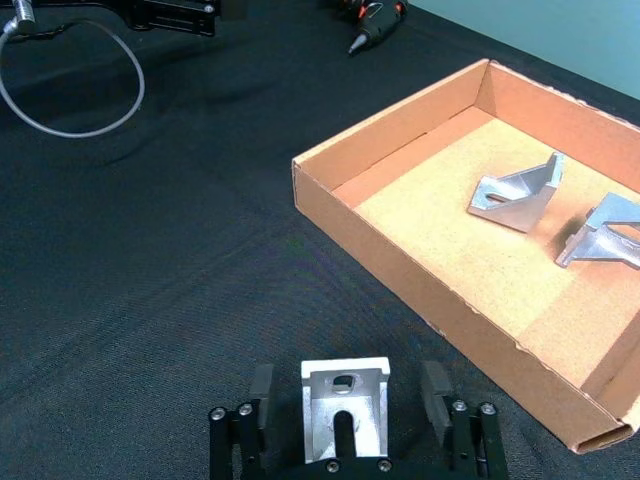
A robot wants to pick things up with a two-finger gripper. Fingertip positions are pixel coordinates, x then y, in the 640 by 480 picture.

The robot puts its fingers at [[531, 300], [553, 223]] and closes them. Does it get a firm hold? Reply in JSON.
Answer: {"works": false, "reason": "finger_hits_object"}

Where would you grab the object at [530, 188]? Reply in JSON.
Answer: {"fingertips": [[465, 199], [574, 208]]}

